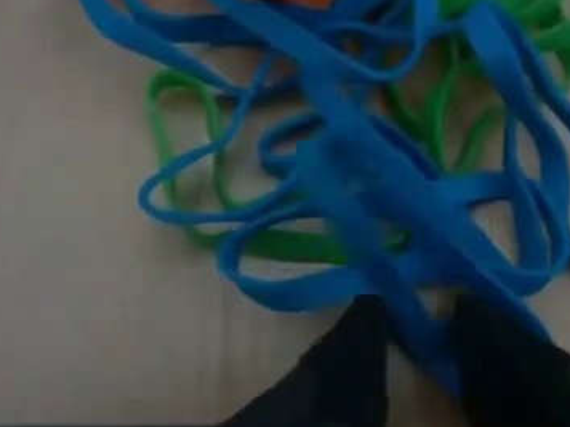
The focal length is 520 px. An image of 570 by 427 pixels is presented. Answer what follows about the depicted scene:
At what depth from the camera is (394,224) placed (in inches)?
3.98

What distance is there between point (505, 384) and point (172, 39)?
94 mm

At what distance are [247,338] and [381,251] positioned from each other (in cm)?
3.0

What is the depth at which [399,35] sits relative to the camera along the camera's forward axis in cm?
10.6

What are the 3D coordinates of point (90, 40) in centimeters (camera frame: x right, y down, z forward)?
(-4.0, -3.6, 11.8)

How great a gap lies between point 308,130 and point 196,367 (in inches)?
2.03

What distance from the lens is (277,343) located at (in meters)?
0.099

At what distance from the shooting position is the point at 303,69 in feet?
0.350

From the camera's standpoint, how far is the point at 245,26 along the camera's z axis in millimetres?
107

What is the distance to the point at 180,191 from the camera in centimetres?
10.7

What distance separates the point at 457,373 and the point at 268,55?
0.075 m

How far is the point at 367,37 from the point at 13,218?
7.8 cm

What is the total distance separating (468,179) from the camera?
0.341 feet

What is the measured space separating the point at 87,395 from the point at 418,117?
3.30 inches

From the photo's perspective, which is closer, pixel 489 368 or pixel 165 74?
pixel 489 368

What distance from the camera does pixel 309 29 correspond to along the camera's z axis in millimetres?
109

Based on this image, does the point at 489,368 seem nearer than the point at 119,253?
Yes

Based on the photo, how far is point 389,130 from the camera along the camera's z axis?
10.6cm

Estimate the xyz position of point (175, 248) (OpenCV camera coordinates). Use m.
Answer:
(-0.020, 0.007, 0.103)

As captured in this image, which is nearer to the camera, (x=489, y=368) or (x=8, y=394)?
(x=489, y=368)

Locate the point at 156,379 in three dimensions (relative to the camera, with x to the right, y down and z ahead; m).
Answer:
(-0.023, 0.030, 0.099)
